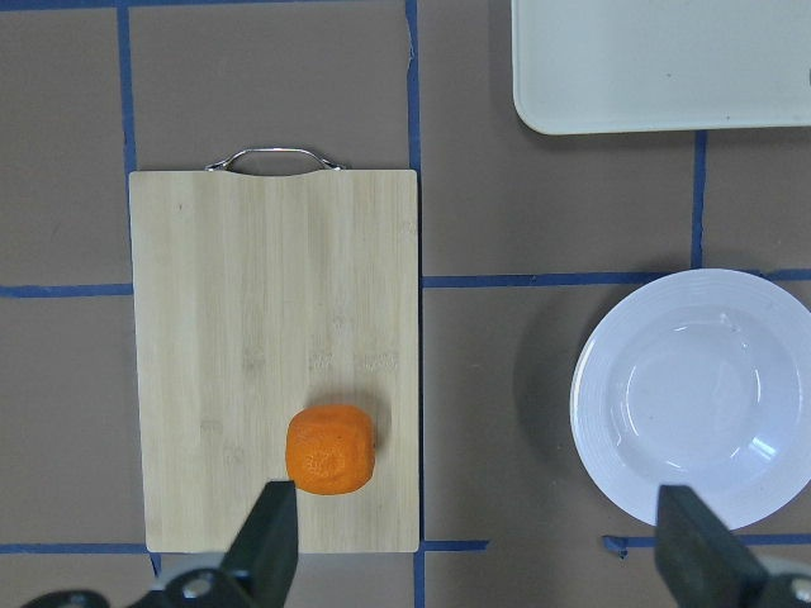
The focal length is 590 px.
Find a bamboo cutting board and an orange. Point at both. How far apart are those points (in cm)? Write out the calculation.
Bamboo cutting board: at (276, 297), depth ~ 51.0 cm
Orange: at (331, 437), depth ~ 46.9 cm
Gap across the image ~ 12.5 cm
Depth gap = 51.0 - 46.9 = 4.1 cm
Total distance = sqrt(gap across the image**2 + depth gap**2) = sqrt(12.5**2 + 4.1**2) = 13.2 cm
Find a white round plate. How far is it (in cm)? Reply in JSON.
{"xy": [691, 383], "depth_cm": 51.7}
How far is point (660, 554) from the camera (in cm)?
14.4
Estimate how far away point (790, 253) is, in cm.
51.0
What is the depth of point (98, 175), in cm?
51.0
